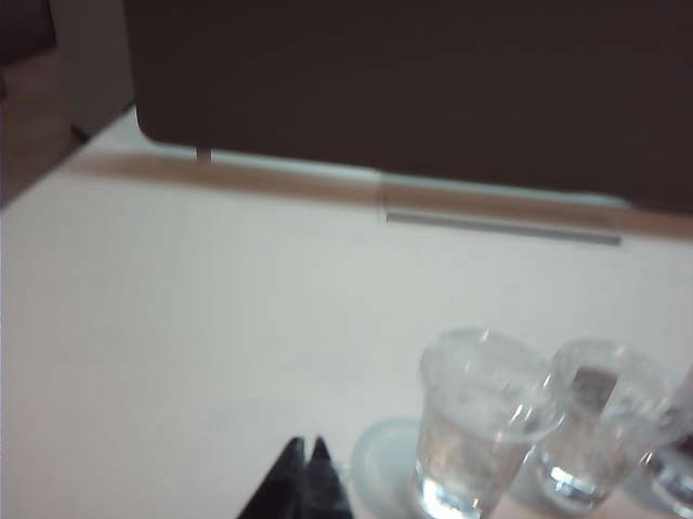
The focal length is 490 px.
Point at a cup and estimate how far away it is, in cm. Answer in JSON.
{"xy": [489, 399], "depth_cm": 31.4}
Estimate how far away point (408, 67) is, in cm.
74.2
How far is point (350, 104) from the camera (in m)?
0.777
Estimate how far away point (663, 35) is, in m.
0.707
